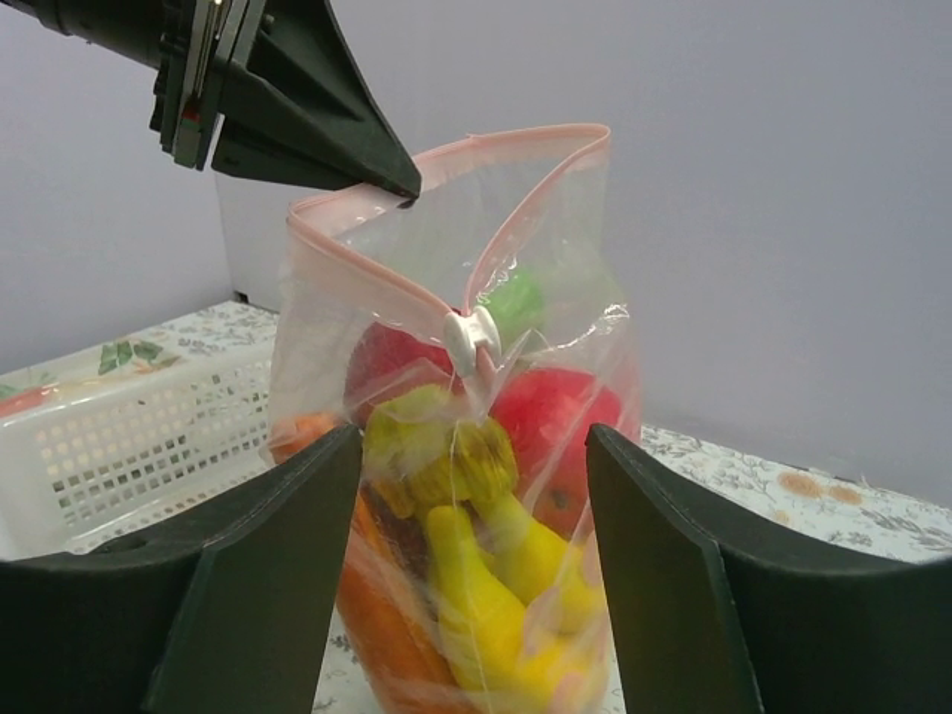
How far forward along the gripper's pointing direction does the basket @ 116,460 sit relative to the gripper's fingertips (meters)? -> The basket @ 116,460: 0.160 m.
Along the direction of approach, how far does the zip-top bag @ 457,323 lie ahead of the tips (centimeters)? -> 1.4 cm.
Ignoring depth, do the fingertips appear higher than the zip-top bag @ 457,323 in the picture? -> No.
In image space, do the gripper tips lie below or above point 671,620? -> In the camera image, the gripper tips are above point 671,620.
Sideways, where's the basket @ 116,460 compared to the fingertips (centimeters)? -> Maybe 29.2 cm left.
